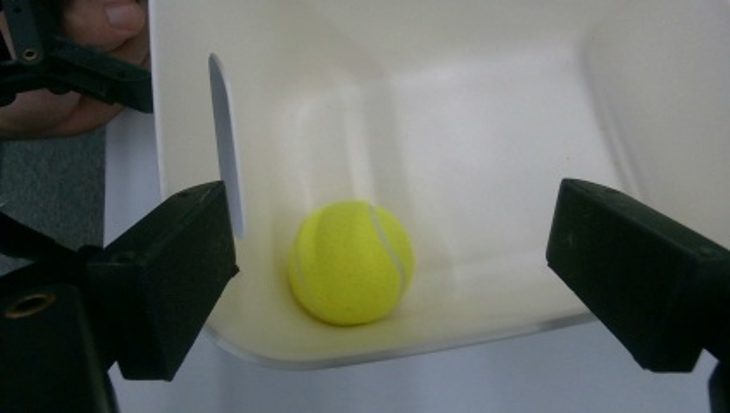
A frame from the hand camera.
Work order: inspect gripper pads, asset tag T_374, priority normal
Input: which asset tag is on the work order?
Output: T_374
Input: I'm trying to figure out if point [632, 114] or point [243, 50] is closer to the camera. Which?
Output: point [243, 50]
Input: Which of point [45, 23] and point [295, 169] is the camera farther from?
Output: point [295, 169]
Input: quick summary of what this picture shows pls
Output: A yellow tennis ball sits in a white bin between two black gripper jaws, with part of a hand visible at the upper left.
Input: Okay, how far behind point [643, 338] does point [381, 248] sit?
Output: approximately 4.8 in
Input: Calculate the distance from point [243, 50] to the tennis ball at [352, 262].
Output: approximately 4.8 in
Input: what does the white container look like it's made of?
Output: It looks like smooth molded plastic.
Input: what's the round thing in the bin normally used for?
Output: It's normally hit back and forth with rackets in a game of tennis.
